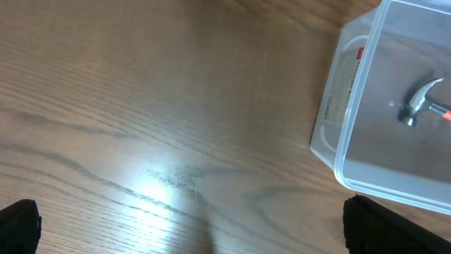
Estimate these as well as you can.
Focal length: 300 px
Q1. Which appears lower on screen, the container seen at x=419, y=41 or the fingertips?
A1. the fingertips

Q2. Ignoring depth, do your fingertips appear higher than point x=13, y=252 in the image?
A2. yes

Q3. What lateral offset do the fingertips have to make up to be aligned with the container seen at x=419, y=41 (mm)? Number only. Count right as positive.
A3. 265

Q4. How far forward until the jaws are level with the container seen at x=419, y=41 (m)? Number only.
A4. 0.284

